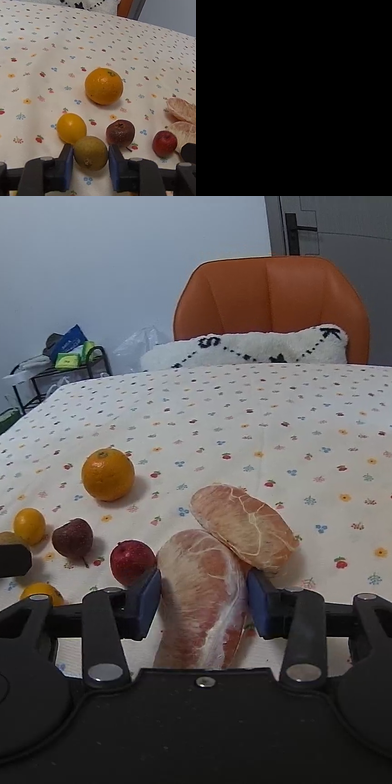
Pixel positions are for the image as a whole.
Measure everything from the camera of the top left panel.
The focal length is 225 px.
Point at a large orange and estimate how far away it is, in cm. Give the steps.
Position in the image: (103, 86)
Edges: (85, 81), (122, 92)
Size in the image = √((122 − 85)² + (92 − 81)²) = 39 px
True size ≈ 4.0 cm
Distance = focal length × true size ÷ size in the image = 225 × 4.0 ÷ 39 = 23.1 cm
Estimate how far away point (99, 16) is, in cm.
45.5
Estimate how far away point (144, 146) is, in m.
0.208
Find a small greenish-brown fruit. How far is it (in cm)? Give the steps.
Position in the image: (90, 153)
Edges: (90, 136), (90, 170)
Size in the image = 170 − 136 = 34 px
True size ≈ 2.4 cm
Distance = focal length × true size ÷ size in the image = 225 × 2.4 ÷ 34 = 15.9 cm
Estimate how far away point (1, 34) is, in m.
0.289
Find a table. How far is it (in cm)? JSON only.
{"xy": [4, 63], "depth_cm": 24.2}
